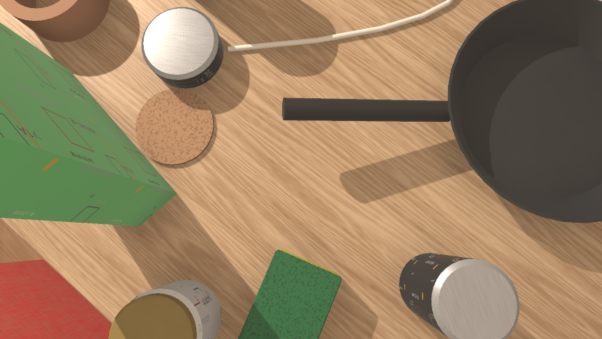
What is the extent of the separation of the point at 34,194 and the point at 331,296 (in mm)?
261

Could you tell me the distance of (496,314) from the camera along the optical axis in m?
0.30

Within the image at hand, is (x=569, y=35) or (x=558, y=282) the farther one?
(x=569, y=35)

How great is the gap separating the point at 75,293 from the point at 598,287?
109.3cm

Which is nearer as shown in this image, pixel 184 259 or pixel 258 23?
pixel 184 259

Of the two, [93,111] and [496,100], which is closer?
[93,111]

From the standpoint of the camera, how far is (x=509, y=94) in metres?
0.45

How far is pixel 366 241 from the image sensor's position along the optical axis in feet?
1.41

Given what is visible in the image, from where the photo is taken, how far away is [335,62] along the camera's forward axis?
46.4cm

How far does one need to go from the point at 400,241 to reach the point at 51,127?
1.094ft

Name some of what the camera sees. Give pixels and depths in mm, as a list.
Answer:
- coaster (175, 126): 452 mm
- can (460, 296): 302 mm

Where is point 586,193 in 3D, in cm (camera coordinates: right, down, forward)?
(30.4, 2.5, 42.7)

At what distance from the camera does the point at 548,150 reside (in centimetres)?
43.7

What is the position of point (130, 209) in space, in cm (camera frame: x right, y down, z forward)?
(-16.1, 3.8, 37.9)

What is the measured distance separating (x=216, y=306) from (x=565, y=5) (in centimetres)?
48.3

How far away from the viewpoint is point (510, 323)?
0.976ft

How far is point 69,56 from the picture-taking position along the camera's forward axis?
1.552ft

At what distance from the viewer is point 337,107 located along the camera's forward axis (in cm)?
38.6
